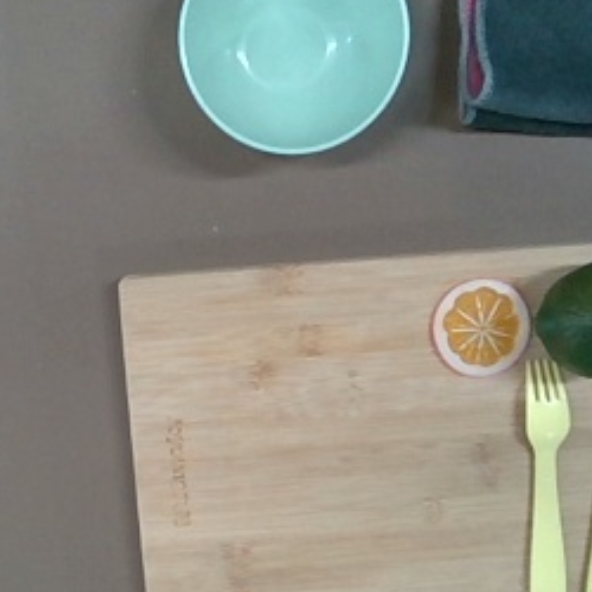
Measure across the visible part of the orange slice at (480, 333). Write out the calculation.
True size ~ 5.6 cm
Opposite edges: (480, 280), (480, 375)
Size in pixels = 375 - 280 = 95 px
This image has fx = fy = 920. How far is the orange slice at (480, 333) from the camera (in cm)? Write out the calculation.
Distance = focal length * true size / size in pixels = 920 * 5.6 / 95 = 54.2 cm
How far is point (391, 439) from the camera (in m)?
0.549
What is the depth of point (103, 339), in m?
0.557
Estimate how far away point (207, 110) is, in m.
0.486
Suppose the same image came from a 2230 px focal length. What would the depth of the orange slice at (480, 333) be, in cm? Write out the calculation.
Distance = focal length * true size / size in pixels = 2230 * 5.6 / 95 = 131.5 cm
